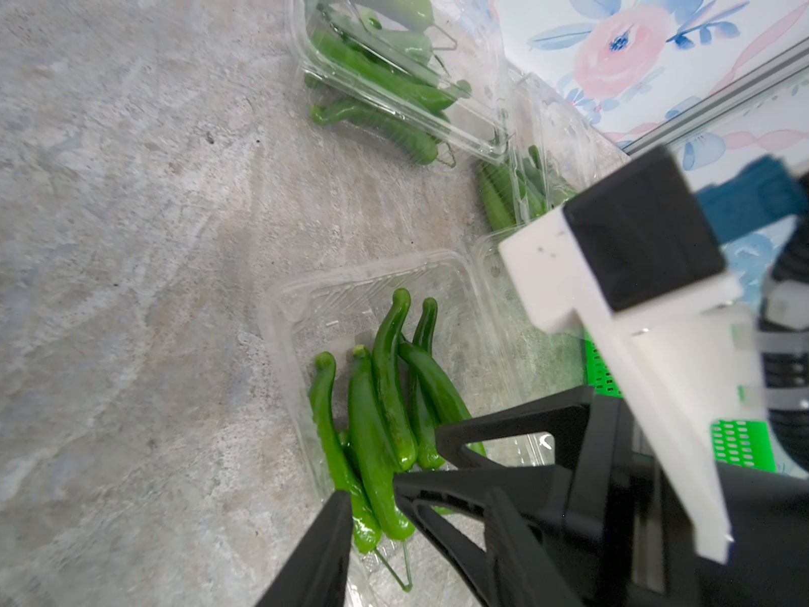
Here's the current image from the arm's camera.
<question>left or right of the gripper, the small green pepper seen at (384, 344)?</question>
<answer>Left</answer>
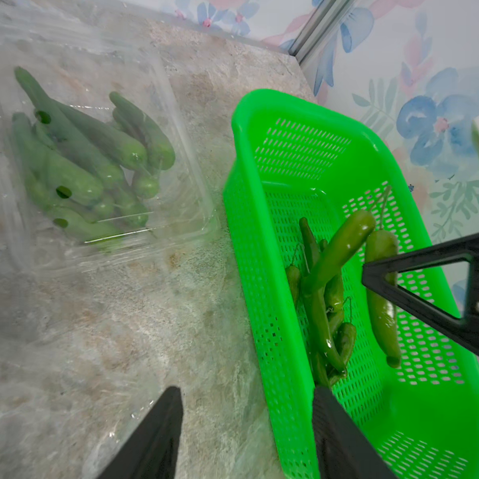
<question>left or right of the gripper, the container seen at (82, 65)?</question>
<answer>Left</answer>
